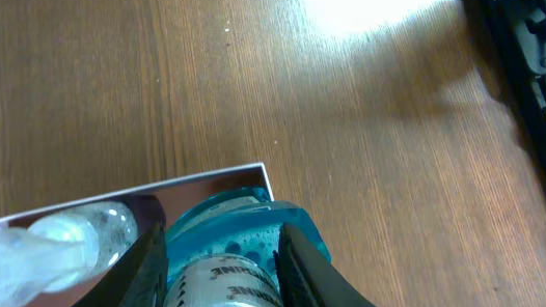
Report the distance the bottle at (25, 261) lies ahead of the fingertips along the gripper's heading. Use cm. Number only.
3.7
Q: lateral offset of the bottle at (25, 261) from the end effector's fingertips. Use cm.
9.0 to the left
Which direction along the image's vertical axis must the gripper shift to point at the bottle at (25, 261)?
down
